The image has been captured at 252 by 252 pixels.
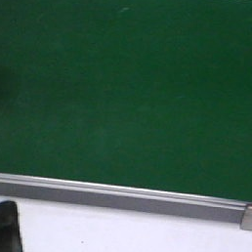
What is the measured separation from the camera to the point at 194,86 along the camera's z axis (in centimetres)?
31.4

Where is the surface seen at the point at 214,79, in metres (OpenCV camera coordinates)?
(0.058, -0.031, 0.314)

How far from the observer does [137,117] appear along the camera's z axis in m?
0.312

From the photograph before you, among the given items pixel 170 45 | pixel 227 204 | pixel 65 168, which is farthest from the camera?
pixel 170 45

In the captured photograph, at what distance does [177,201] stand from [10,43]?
161 millimetres

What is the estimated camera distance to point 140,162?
0.300 m

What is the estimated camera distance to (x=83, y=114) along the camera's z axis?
31.8 cm

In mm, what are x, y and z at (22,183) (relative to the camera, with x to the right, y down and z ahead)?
(-64, 35, 312)

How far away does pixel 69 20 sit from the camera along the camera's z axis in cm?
34.6

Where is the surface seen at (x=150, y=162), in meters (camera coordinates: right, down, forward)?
(0.015, 0.023, 0.299)

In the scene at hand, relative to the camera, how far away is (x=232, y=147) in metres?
0.295

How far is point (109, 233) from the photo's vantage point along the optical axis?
35.4 cm

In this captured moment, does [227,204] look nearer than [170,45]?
Yes

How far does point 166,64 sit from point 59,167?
9.7cm

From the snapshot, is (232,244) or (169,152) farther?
(232,244)

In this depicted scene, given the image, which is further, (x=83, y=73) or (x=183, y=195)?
(x=83, y=73)

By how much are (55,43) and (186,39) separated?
9.2 cm

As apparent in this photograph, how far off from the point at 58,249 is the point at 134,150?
10.4 centimetres

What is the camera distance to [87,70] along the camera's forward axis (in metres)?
0.329

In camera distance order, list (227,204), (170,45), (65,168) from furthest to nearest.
(170,45), (65,168), (227,204)

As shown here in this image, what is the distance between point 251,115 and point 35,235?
179mm

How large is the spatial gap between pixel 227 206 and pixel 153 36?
0.415 feet

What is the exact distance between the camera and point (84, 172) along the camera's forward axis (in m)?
0.303
